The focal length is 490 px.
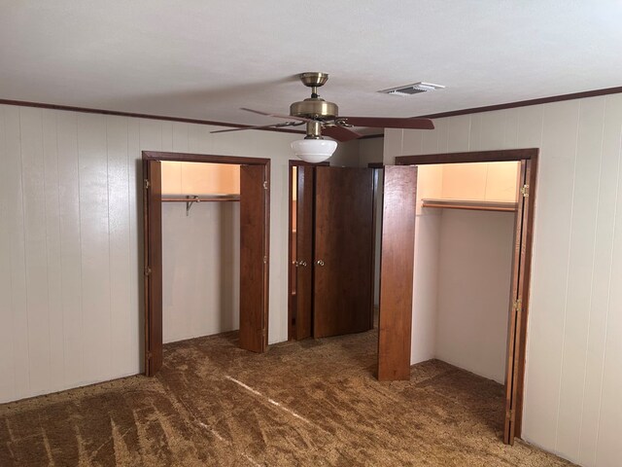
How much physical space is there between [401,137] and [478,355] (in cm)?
210

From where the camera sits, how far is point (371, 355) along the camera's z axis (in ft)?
16.2

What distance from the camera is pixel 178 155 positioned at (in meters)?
4.38

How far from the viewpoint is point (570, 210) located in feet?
10.0

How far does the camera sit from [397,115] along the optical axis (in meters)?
3.86

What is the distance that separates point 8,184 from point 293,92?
2263mm

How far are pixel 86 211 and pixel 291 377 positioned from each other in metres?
2.22

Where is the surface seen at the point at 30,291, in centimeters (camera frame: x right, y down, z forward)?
(-217, 45, 378)

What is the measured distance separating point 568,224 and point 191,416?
2.91m

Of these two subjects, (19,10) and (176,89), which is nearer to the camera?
(19,10)

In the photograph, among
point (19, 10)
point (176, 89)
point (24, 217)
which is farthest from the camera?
point (24, 217)

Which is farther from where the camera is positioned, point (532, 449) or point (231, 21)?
point (532, 449)

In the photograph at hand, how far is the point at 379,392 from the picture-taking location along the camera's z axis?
13.3 ft

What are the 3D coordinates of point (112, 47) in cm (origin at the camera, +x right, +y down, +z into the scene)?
(-87, -81, 214)

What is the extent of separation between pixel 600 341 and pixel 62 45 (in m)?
3.29

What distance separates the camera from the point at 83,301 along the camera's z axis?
4.04 metres

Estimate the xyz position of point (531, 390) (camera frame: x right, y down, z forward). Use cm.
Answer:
(149, 106, 332)

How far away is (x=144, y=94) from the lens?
10.5 ft

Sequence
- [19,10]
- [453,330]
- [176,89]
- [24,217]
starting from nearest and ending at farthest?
[19,10], [176,89], [24,217], [453,330]

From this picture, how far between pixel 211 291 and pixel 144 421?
2.13 metres

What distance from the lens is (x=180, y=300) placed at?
531cm

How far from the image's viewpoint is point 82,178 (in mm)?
3928

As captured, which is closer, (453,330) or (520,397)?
(520,397)
